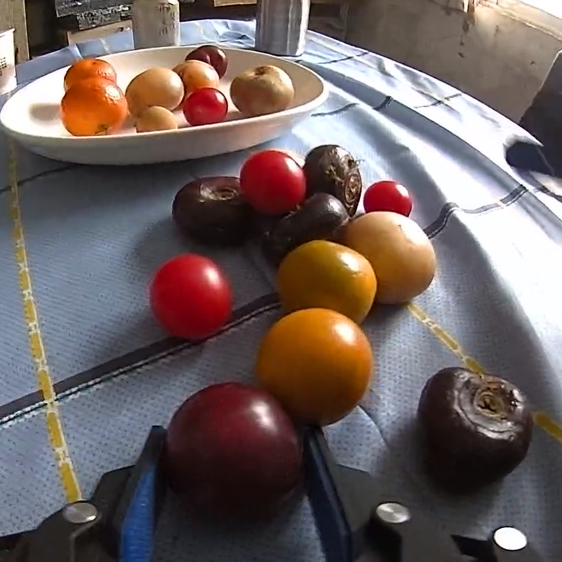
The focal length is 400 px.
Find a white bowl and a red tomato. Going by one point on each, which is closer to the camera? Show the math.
White bowl: at (58, 140), depth ≈ 18.8 cm
Red tomato: at (190, 295), depth ≈ 13.9 cm
Compare the depths: 13.9 < 18.8
Answer: red tomato
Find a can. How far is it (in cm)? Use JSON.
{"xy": [157, 19], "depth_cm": 39.6}
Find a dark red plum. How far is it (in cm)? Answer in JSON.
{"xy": [234, 447], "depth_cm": 9.6}
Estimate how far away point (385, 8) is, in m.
1.138
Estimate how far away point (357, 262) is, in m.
0.138
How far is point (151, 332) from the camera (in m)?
0.156
